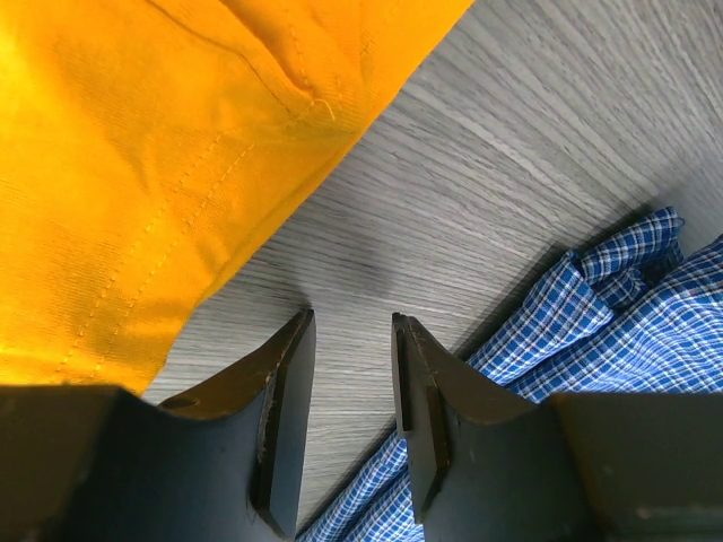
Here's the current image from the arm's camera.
fingertip-to-orange cloth located at 170,127 distance:
0.084 m
range to the blue checked cloth located at 624,316 from gripper tips:
0.110 m
